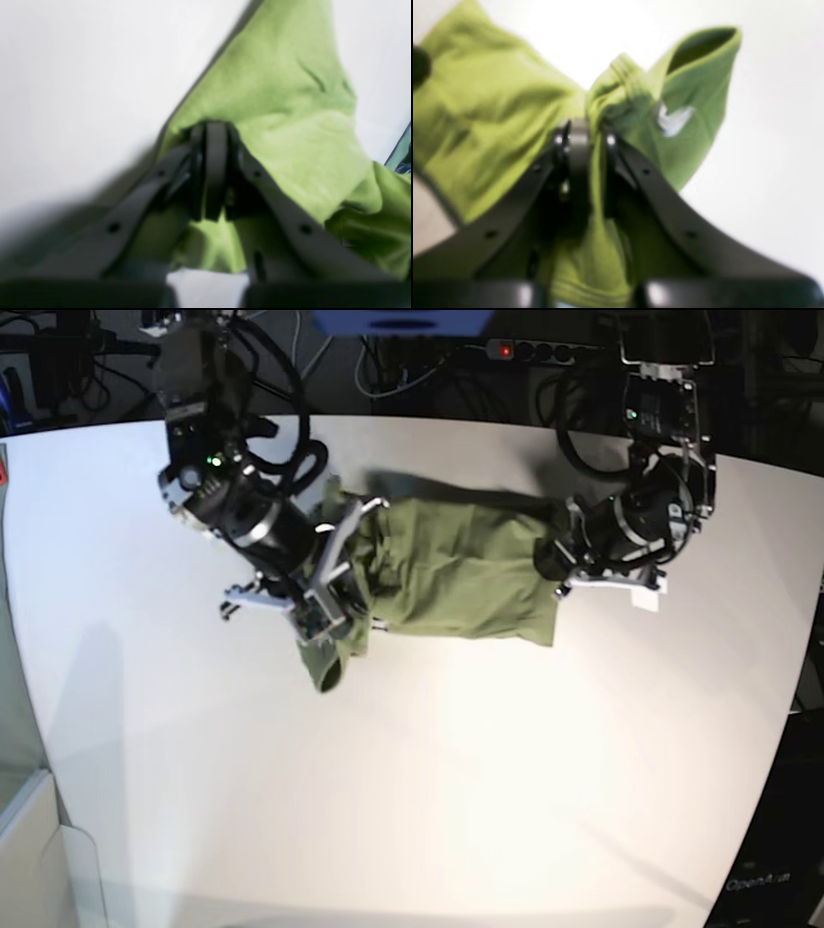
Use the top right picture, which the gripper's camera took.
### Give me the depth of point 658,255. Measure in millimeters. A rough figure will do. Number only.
65

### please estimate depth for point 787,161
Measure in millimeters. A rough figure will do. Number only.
253

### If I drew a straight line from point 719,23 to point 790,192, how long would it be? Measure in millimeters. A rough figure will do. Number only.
198

